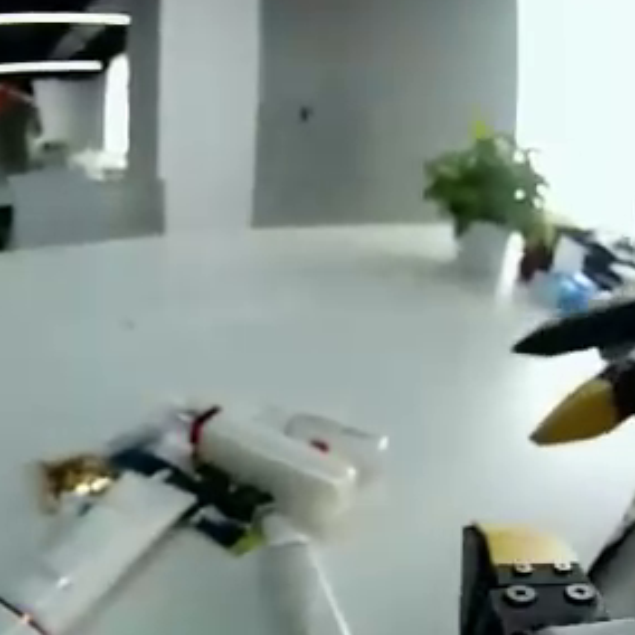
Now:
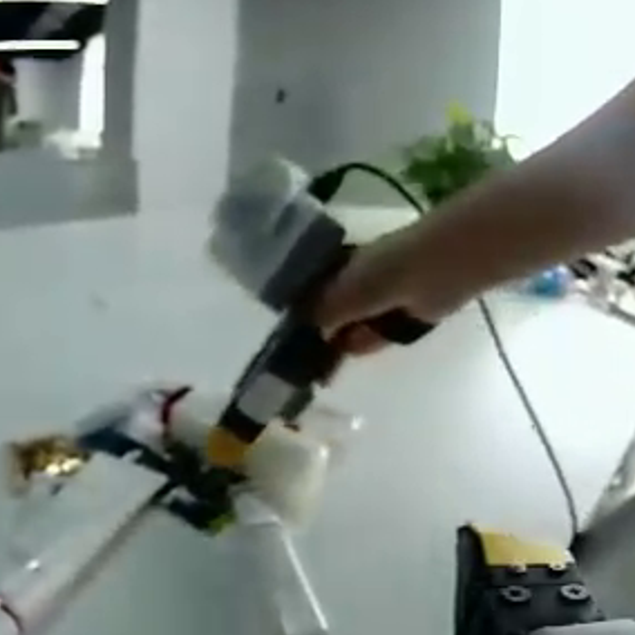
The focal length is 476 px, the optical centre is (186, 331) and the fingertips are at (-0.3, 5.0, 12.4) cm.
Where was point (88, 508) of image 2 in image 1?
[117, 527]
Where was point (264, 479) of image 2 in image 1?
[291, 499]
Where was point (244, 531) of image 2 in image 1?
[272, 550]
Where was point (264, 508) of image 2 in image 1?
[292, 528]
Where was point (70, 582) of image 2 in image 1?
[99, 599]
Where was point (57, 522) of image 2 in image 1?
[86, 540]
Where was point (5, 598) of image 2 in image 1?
[34, 614]
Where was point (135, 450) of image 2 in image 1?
[164, 470]
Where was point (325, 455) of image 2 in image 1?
[353, 474]
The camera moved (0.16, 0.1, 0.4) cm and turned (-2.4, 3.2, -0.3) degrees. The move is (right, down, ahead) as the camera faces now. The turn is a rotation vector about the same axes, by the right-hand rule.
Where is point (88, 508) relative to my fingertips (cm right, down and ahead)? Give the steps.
In image 1: (117, 527)
Lens distortion: too large to triangulate
Depth by eye: about 28.3 cm
Right of the camera: about -6.2 cm
Down from the camera: about 11.2 cm
Offset = (right, down, depth) - fingertips = (-6.2, 11.2, 28.3) - (-0.3, 5.0, 12.4) = (-5.9, 6.2, 15.9) cm
If I closed now, would that point be between the fingertips? no
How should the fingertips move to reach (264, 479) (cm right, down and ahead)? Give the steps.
In image 1: (291, 499)
Lens distortion: small
Without the rotation = (291, 499) rotated by (2.4, -3.2, 0.3) degrees = (261, 476)
Shift in x = 261 - 264 = -3 px, too small to triangulate
Depth by eye: about 31.3 cm
Right of the camera: about 5.4 cm
Down from the camera: about 10.2 cm
Offset = (right, down, depth) - fingertips = (5.4, 10.2, 31.3) - (-0.3, 5.0, 12.4) = (5.7, 5.2, 18.9) cm
If I closed now, would that point be between the fingertips? no
